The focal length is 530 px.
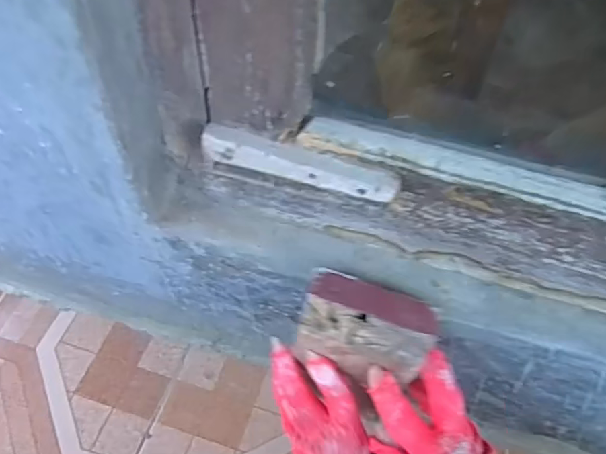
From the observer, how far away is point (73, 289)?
59.5cm

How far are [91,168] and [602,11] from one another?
41.27 inches

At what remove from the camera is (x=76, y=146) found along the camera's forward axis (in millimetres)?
360

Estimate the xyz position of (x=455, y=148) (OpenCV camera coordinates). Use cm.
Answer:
(9.4, -4.9, 32.8)

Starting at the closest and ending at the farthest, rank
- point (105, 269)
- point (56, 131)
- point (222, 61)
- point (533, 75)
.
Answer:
point (222, 61) → point (56, 131) → point (105, 269) → point (533, 75)

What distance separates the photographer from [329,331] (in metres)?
0.366

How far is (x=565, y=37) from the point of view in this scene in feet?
3.094

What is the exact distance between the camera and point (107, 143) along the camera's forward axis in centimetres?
34.3

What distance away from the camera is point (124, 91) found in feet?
1.078

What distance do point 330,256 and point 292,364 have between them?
9.3cm

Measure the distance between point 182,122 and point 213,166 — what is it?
0.042m

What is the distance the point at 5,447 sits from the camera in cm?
53.7

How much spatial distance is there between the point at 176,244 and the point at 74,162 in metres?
0.095

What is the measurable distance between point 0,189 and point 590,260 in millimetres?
457

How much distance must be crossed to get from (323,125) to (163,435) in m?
0.385

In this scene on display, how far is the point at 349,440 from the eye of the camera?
392mm

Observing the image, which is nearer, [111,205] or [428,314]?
[428,314]

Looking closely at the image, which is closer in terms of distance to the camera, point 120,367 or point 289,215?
point 289,215

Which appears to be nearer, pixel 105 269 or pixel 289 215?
pixel 289 215

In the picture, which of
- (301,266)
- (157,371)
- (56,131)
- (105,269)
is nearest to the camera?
(56,131)

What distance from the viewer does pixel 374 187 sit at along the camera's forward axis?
1.098 feet

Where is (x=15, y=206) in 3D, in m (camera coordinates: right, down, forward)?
(-0.252, -0.018, 0.469)

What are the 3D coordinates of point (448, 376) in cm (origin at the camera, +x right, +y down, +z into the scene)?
(10.6, 10.8, 37.6)
